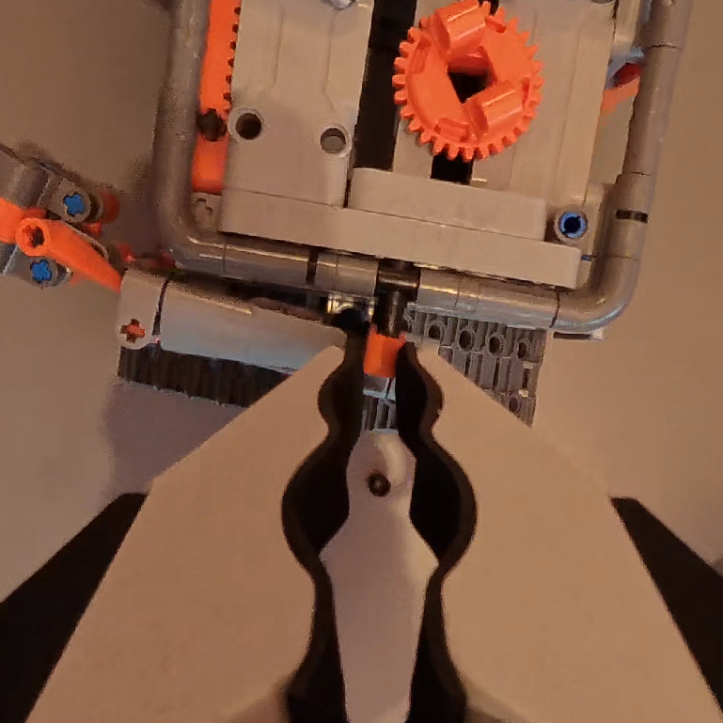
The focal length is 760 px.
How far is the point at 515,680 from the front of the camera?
2.68 inches

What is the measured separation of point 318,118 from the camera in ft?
0.482

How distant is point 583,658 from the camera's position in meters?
0.070

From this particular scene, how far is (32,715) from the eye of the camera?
6.6cm

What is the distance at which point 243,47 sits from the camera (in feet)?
0.479

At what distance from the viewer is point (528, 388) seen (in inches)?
6.97
